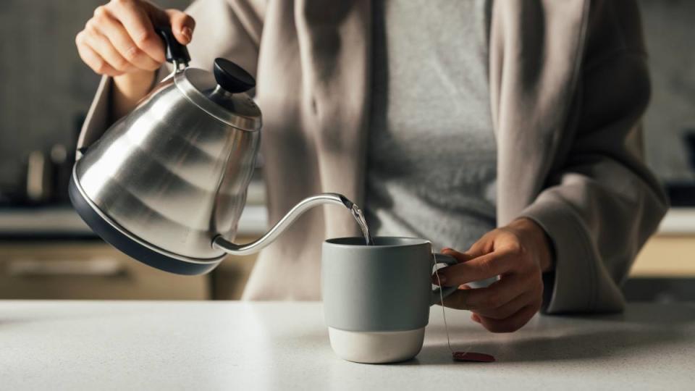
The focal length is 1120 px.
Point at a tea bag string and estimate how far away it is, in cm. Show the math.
Location: (443, 307)
Edge pixels: (430, 243), (456, 352)
Size in pixels = sqrt((456 - 430)^2 + (352 - 243)^2) = 112 px
Physical size: about 9.6 cm
Distance = focal length * physical size / size in pixels = 1120 * 9.6 / 112 = 96.0 cm
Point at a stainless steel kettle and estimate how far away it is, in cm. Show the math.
Location: (179, 169)
Edge pixels: (127, 254), (240, 67)
Size in pixels = sqrt((240 - 127)^2 + (254 - 67)^2) = 218 px
Physical size: about 17.1 cm
Distance = focal length * physical size / size in pixels = 1120 * 17.1 / 218 = 87.9 cm
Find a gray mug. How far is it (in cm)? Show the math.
Location: (378, 296)
Edge pixels: (363, 361), (393, 237)
Size in pixels = sqrt((393 - 363)^2 + (361 - 237)^2) = 128 px
Physical size: about 9.4 cm
Distance = focal length * physical size / size in pixels = 1120 * 9.4 / 128 = 82.2 cm
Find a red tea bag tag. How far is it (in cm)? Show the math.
Location: (473, 357)
Edge pixels: (452, 355), (494, 358)
Size in pixels = sqrt((494 - 452)^2 + (358 - 355)^2) = 42 px
Physical size: about 3.2 cm
Distance = focal length * physical size / size in pixels = 1120 * 3.2 / 42 = 85.3 cm
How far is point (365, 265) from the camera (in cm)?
81.2
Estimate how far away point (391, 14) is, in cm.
122.4
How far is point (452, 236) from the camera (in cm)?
120.6
